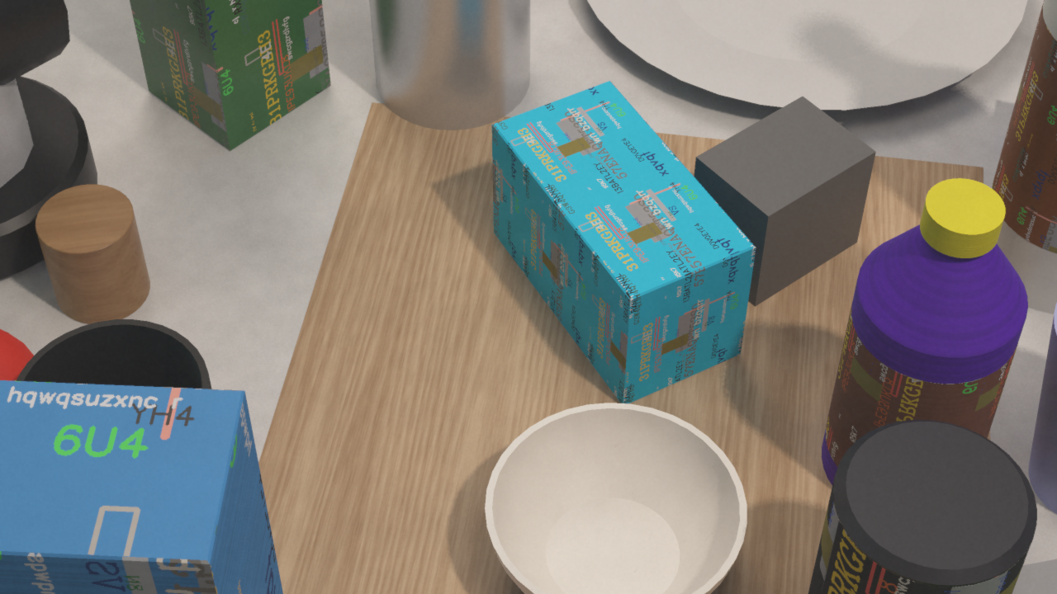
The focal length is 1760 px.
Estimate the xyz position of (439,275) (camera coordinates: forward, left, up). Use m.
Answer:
(0.864, 0.043, 0.010)

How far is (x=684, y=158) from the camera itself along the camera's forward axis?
0.92 meters

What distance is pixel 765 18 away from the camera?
3.245 feet

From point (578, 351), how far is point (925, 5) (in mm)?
323

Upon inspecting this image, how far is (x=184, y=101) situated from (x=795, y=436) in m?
0.37

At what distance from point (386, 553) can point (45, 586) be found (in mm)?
251

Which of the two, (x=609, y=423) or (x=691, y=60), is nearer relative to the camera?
(x=609, y=423)

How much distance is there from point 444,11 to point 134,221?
0.18 meters

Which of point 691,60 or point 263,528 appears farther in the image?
point 691,60

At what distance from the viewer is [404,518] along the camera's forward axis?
0.77 metres

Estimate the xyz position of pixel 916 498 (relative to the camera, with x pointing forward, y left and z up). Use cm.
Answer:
(64.3, -14.1, -7.4)

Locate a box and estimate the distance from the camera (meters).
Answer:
(620,241), 0.776 meters

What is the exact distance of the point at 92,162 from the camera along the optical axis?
0.89 metres

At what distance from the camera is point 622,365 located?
791mm

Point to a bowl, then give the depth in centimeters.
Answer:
[615, 505], 76.9 centimeters

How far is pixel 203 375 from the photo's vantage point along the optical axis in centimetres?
71.0

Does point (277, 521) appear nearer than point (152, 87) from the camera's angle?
Yes

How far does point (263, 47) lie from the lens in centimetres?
89.7

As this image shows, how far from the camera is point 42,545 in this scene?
51.0 centimetres
